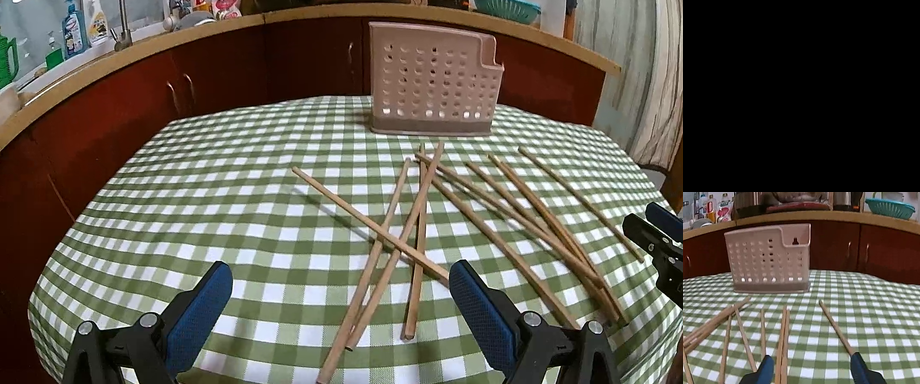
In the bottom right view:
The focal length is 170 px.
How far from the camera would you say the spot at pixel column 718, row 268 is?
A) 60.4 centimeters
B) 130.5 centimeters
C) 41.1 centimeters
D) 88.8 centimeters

D)

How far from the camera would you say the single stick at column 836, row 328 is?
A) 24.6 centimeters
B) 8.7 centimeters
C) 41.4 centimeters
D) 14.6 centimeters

A)

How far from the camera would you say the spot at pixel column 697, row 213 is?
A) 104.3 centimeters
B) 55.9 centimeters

A)

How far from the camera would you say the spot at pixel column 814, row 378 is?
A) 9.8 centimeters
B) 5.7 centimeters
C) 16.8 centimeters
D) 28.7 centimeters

C)

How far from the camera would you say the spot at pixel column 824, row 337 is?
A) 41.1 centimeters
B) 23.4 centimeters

B)

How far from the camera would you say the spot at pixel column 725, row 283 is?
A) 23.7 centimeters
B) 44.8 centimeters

B)

